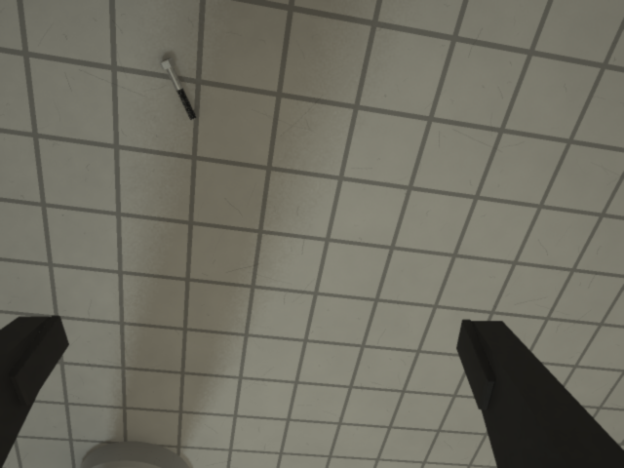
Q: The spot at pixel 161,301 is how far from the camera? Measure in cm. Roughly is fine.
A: about 31 cm
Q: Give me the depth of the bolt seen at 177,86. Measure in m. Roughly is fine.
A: about 0.24 m
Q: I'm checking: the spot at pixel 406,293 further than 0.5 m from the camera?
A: no
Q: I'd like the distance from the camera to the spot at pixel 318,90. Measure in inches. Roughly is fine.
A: about 10 in
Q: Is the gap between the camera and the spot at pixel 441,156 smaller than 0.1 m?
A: no
